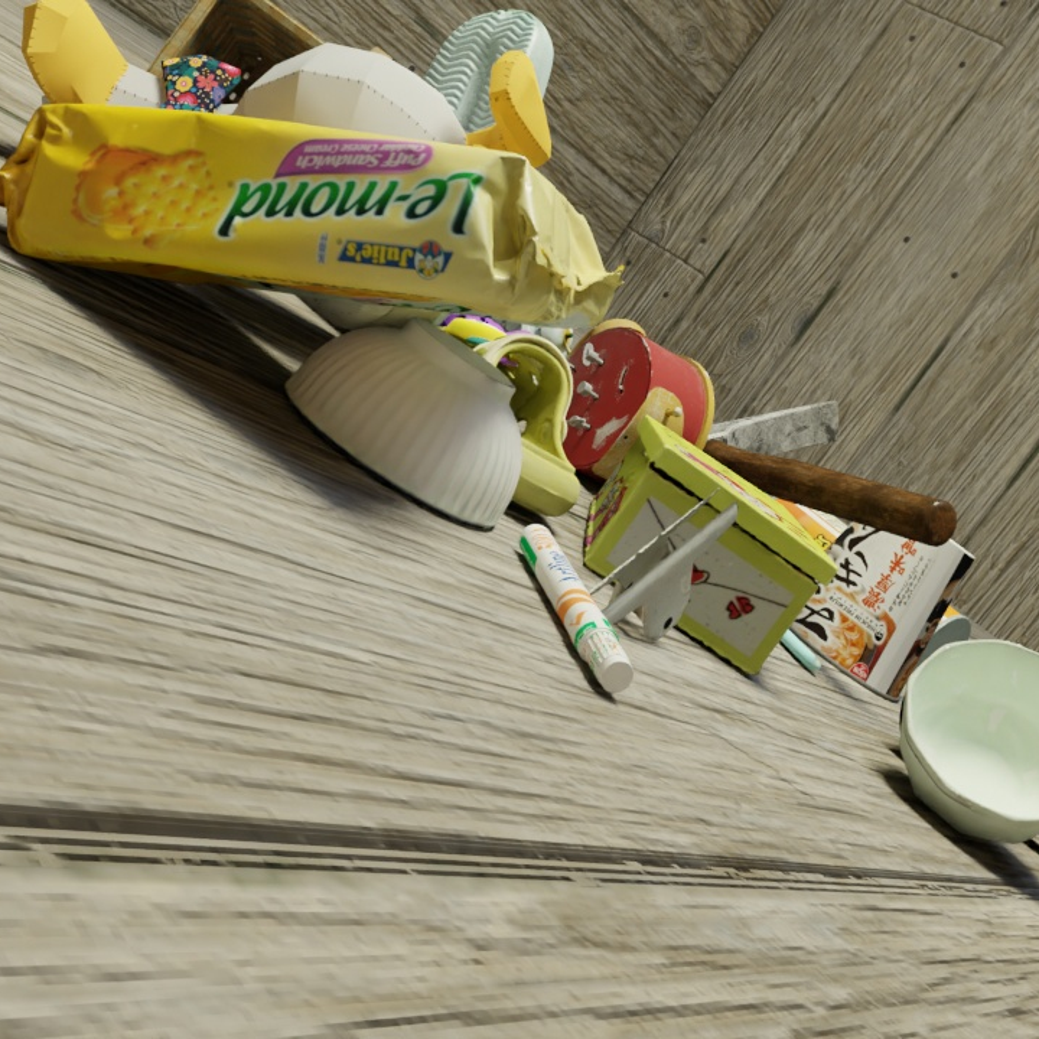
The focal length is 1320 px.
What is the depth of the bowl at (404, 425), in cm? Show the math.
Edges: (305, 359), (514, 493)
True size across the line of sight ≈ 11.8 cm
Size in the image = √((514 - 305)² + (493 - 359)²) = 248 px
Depth = focal length · true size / size in the image = 1320 · 11.8 / 248 = 62.8 cm
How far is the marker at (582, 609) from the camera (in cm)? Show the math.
Edges: (528, 525), (623, 691)
True size across the line of sight ≈ 8.2 cm
Size in the image = √((623 - 528)² + (691 - 525)²) = 191 px
Depth = focal length · true size / size in the image = 1320 · 8.2 / 191 = 56.7 cm
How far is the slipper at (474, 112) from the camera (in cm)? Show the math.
Edges: (549, 34), (360, 310)
True size across the line of sight ≈ 22.3 cm
Size in the image = √((549 - 360)² + (310 - 34)²) = 335 px
Depth = focal length · true size / size in the image = 1320 · 22.3 / 335 = 87.9 cm
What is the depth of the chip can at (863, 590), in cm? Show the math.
Edges: (785, 506), (971, 554)
True size across the line of sight ≈ 17.6 cm
Size in the image = √((971 - 785)² + (554 - 506)²) = 192 px
Depth = focal length · true size / size in the image = 1320 · 17.6 / 192 = 121.0 cm
